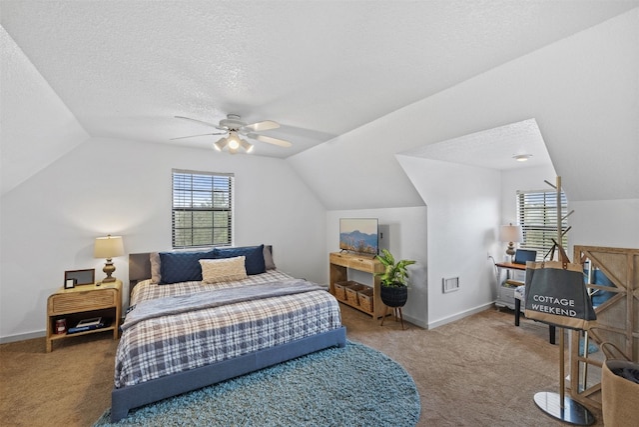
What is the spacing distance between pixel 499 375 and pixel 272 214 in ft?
12.7

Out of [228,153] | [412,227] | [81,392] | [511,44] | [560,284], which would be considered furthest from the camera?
[228,153]

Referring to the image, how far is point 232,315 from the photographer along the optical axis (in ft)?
8.38

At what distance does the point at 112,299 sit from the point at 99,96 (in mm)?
2363

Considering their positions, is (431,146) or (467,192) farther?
(467,192)

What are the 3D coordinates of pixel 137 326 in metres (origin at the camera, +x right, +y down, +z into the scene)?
(-1.54, 0.95, 2.26)

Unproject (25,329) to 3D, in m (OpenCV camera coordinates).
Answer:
(-3.66, 1.44, 3.34)

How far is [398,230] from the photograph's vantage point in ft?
13.4

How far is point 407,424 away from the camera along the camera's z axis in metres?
1.94

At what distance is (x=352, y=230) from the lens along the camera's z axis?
4.60m

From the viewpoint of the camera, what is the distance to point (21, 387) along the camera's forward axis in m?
2.42

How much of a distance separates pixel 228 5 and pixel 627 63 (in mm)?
2240

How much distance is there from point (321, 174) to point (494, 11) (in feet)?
11.3

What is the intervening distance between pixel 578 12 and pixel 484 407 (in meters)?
2.67

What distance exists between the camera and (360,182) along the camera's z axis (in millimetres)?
4195

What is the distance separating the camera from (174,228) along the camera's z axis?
13.9 ft

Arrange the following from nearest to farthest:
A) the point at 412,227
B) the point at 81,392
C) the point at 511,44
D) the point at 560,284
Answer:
the point at 511,44 < the point at 560,284 < the point at 81,392 < the point at 412,227

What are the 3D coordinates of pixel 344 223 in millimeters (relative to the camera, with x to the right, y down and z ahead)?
(454, 178, 4785)

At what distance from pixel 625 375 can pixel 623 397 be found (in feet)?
0.73

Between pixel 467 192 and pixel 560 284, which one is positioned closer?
pixel 560 284

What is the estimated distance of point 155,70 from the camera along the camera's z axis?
6.51 feet

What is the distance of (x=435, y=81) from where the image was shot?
2.10 metres

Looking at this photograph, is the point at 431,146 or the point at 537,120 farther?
the point at 431,146
